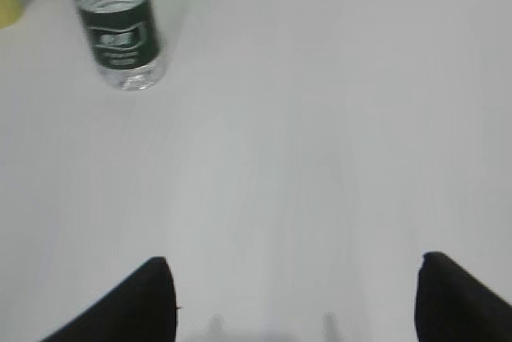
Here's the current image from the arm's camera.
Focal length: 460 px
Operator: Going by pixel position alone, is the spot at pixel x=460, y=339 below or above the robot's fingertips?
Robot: Below.
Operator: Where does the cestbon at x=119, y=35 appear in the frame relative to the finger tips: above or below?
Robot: Above.
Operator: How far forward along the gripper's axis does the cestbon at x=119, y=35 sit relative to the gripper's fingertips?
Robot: Around 298 mm.
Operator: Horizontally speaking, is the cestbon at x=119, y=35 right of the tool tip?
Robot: No.
